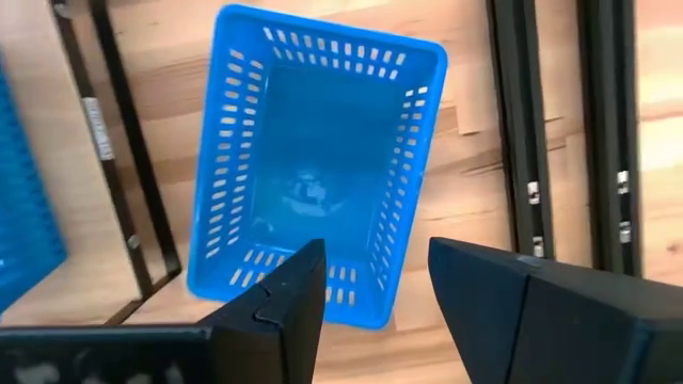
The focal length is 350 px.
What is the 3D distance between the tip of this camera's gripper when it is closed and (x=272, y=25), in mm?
136

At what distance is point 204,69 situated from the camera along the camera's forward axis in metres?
0.234

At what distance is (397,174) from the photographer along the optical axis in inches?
8.51

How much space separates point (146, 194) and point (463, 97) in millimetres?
234

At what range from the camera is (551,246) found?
240 millimetres

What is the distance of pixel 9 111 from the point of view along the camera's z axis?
7.55 inches

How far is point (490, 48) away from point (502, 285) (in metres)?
0.209

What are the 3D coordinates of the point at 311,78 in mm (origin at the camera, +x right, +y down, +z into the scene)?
(-25, -78, 235)

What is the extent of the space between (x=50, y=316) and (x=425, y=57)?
27.4 cm

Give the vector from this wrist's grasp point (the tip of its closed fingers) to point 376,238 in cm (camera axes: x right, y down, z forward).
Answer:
(1.0, 1.3, 13.4)

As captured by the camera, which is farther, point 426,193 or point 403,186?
point 426,193

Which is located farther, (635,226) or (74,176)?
(635,226)

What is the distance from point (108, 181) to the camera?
0.662 feet

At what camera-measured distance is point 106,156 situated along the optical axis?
0.675 ft

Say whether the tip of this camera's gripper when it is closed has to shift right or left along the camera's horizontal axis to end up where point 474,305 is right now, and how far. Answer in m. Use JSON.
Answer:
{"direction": "right", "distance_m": 0.018}

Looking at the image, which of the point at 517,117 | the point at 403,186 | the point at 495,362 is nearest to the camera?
the point at 495,362

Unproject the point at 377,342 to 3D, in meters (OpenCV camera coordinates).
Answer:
(0.023, 0.114, 0.263)

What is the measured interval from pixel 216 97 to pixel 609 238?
0.270 m

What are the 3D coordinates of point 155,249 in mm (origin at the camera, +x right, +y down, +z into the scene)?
(-141, 41, 253)

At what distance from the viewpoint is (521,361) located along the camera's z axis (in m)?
0.062

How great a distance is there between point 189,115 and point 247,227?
0.088m

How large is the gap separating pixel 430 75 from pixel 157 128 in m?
0.186

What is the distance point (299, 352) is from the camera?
67 mm

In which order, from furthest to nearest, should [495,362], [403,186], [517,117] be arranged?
1. [517,117]
2. [403,186]
3. [495,362]

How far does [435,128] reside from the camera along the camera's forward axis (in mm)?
240

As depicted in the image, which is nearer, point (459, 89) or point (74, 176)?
point (74, 176)

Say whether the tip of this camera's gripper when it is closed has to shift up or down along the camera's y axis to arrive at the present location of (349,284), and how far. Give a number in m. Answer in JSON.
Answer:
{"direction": "down", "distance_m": 0.042}
